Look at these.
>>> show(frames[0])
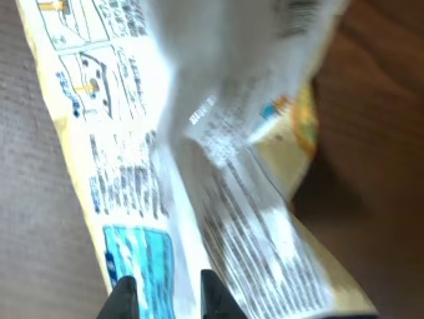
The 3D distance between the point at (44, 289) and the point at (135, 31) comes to 14.6 cm.
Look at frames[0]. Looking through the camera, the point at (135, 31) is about 15.3 cm away.
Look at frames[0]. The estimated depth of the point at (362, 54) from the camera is 18.6 cm.
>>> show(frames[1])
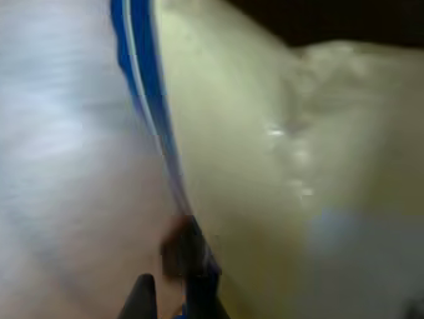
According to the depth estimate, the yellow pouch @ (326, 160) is 8.0 cm from the camera.
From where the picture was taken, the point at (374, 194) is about 8.3 cm away.
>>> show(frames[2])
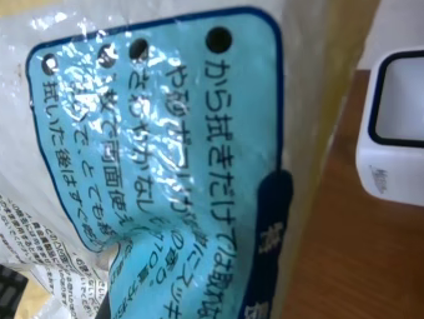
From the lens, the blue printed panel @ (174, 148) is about 6.4 cm away.
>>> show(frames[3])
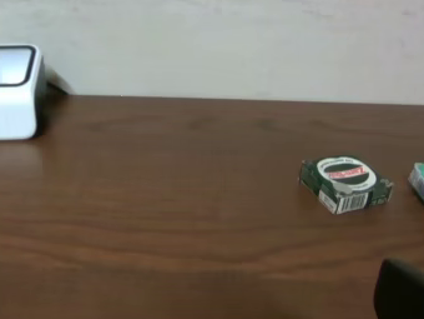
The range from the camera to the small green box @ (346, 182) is 40.1 cm.
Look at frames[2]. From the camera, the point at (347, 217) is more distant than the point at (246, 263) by 35.1 cm.
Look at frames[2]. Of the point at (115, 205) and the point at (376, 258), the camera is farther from the point at (376, 258).
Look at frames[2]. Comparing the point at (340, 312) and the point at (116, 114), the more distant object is the point at (340, 312).
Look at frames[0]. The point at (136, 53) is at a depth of 15.7 cm.
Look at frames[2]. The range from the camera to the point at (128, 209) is 7.3 cm.
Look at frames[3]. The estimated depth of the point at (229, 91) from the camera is 60.6 cm.
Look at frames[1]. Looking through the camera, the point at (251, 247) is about 9.0 cm away.
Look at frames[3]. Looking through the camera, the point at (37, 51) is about 49.0 cm away.
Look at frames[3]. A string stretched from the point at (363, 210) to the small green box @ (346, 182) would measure 3.3 cm.
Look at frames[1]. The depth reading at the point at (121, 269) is 10.2 cm.
